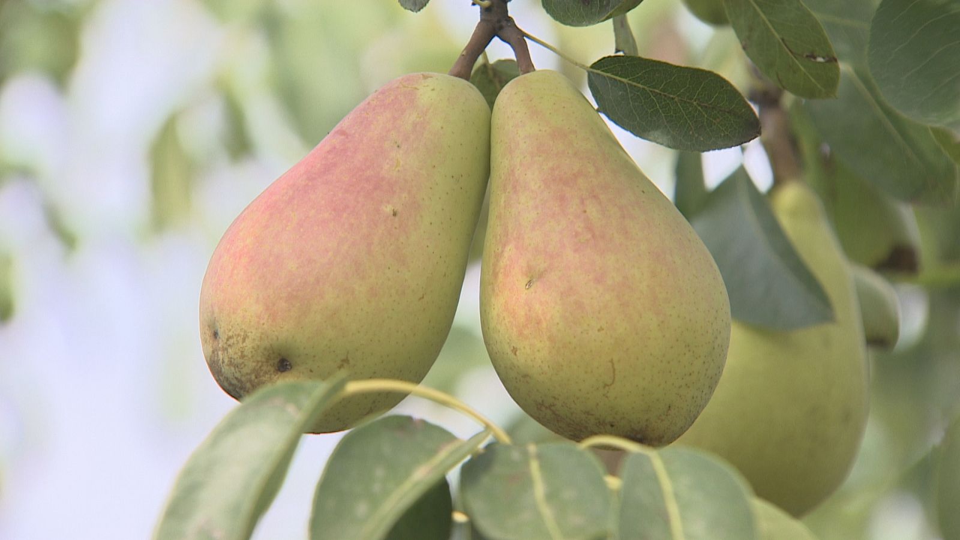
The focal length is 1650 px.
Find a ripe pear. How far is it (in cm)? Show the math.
Position in the image: (593, 276)
Edges: (521, 77), (653, 443)
Apparent span = √((653 - 521)² + (443 - 77)²) = 389 px
Actual span ≈ 10.0 cm
Depth = focal length × actual span / apparent span = 1650 × 10.0 / 389 = 42.4 cm
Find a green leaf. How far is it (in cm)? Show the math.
Position in the image: (383, 476)
Edges: (310, 525), (485, 429)
Apparent span = √((485 - 310)² + (525 - 429)²) = 200 px
Actual span ≈ 4.5 cm
Depth = focal length × actual span / apparent span = 1650 × 4.5 / 200 = 37.1 cm
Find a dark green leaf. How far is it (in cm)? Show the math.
Position in the image: (672, 104)
Edges: (588, 77), (758, 129)
Apparent span = √((758 - 588)² + (129 - 77)²) = 178 px
Actual span ≈ 5.2 cm
Depth = focal length × actual span / apparent span = 1650 × 5.2 / 178 = 48.2 cm
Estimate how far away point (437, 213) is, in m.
0.44
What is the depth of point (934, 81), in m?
0.47
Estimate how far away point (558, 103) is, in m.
0.47
